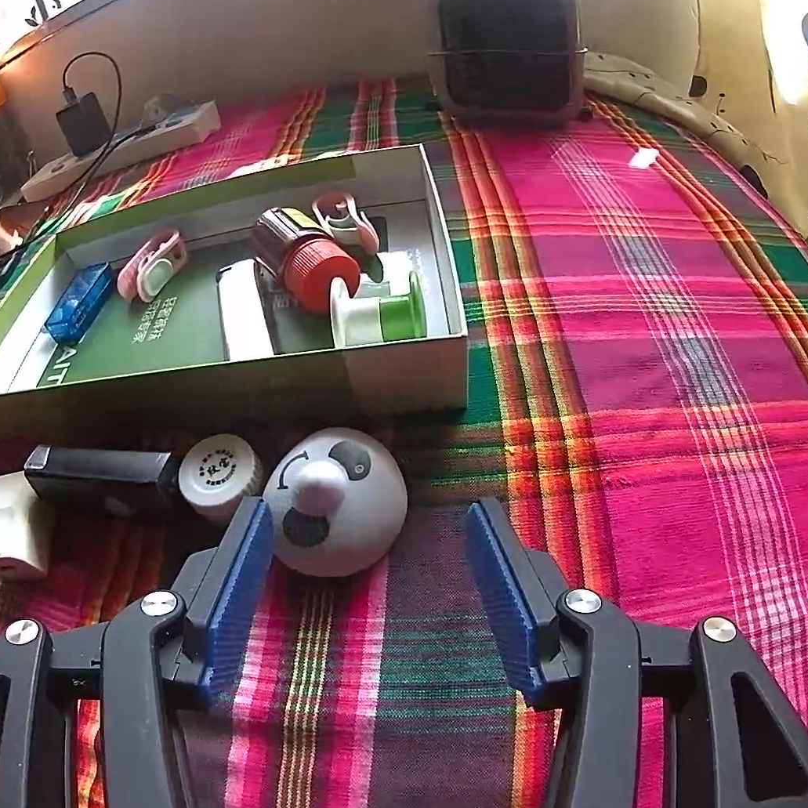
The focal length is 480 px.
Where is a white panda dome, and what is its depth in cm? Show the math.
Pixel: (342, 498)
Endpoints: (321, 431), (351, 575)
Size in pixels = √((351 − 321)² + (575 − 431)²) = 147 px
True size ≈ 4.2 cm
Depth = focal length × true size / size in pixels = 480 × 4.2 / 147 = 13.7 cm
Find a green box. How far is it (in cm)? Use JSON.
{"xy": [408, 372], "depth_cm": 14.8}
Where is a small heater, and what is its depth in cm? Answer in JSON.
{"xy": [506, 47], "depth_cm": 27.1}
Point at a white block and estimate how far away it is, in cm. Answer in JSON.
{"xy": [5, 529], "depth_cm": 13.8}
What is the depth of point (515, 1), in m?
0.24
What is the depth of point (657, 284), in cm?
18.8
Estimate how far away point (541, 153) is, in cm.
28.6
